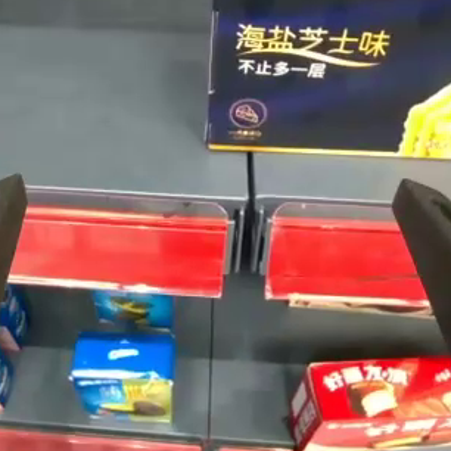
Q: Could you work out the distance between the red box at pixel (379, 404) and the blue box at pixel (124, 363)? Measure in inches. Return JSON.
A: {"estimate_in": 9.4}
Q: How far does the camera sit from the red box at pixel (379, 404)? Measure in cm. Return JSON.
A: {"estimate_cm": 44.5}
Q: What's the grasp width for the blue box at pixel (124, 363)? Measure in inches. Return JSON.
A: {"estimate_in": 3.7}
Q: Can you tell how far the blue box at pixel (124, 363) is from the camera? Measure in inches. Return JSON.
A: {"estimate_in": 17.8}
